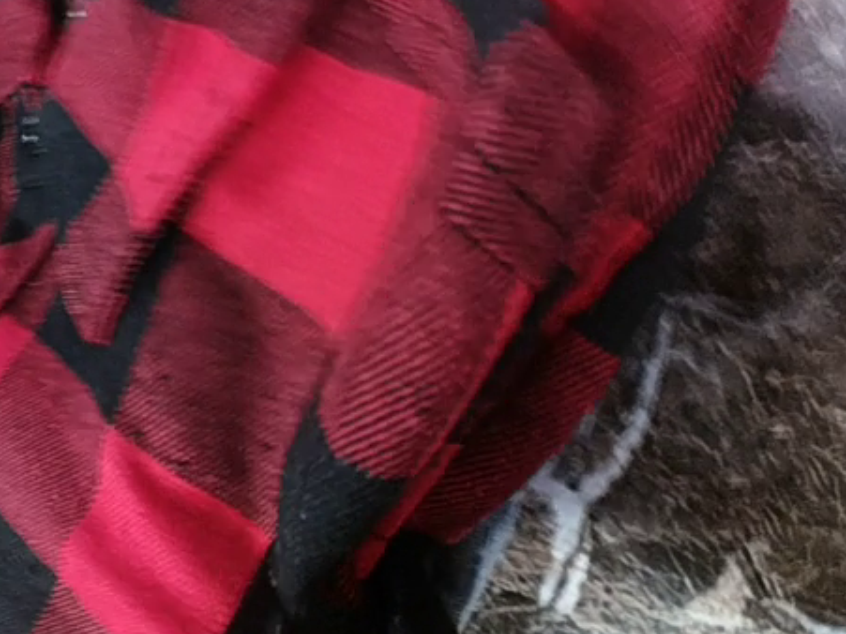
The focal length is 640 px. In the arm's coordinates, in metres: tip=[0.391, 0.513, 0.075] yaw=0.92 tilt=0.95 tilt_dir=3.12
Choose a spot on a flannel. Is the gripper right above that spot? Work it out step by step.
Flannel: pixel (306, 214)
Going straight down, the gripper lands at: (495, 512)
Error right in the picture ≈ 0.007 m (measured in the arm's xy plane; from this camera angle, the point appears left of the landing spot)
Error up in the picture ≈ 0.052 m
Picture right, in the arm's axes = (cos(yaw), sin(yaw)) = (cos(0.92), sin(0.92)) = (0.606, 0.796)
Picture up, in the arm's axes = (-sin(yaw), cos(yaw)) = (-0.796, 0.606)
Move = error right × picture right + error up × picture up = 0.007 × (0.606, 0.796) + 0.052 × (-0.796, 0.606) = (-0.037, 0.037) m
New position = tip + move = (0.391, 0.513) + (-0.037, 0.037) = (0.354, 0.550) m
Length of the move = √((-0.037)² + 0.037²) = 0.052 m
Lined up (within 0.02 m)? 0.052 ≥ 0.02, so no
